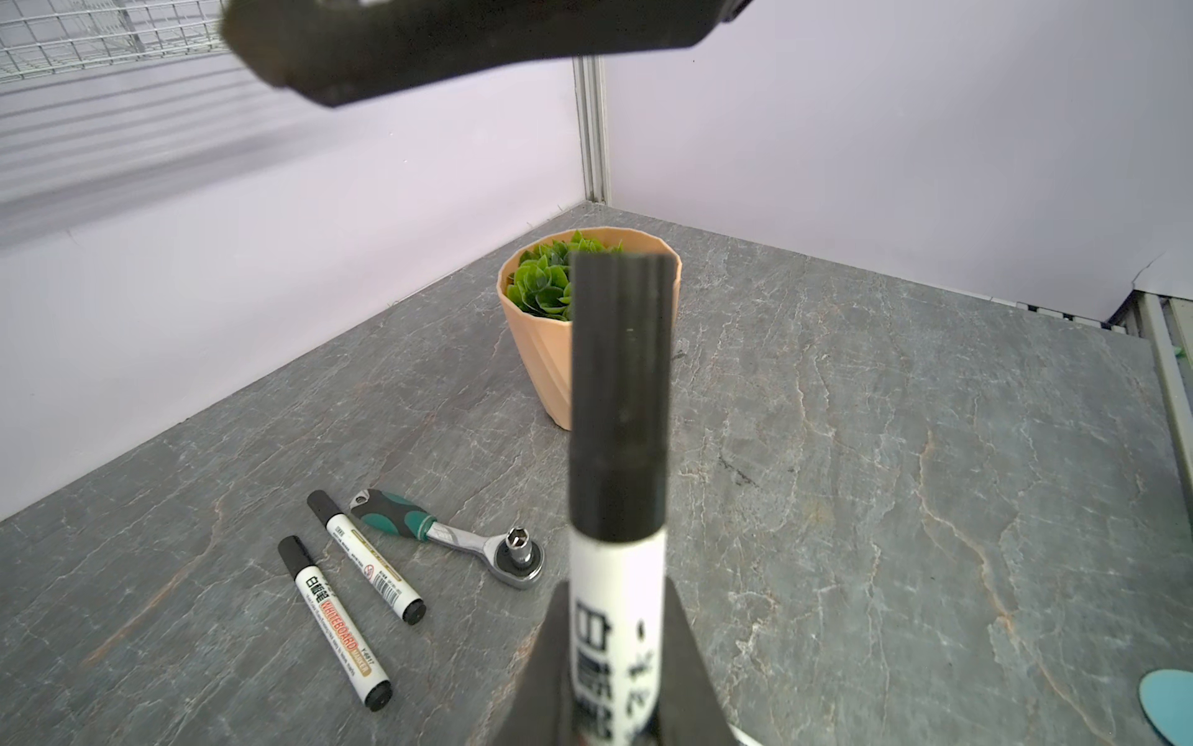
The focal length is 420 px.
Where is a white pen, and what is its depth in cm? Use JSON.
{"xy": [616, 645], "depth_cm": 5.6}
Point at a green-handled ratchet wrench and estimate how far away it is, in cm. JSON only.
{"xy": [446, 533], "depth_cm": 28.9}
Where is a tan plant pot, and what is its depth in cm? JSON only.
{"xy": [550, 361], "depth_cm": 29.3}
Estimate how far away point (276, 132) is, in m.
0.424
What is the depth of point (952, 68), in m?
0.428
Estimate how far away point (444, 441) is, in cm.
36.4
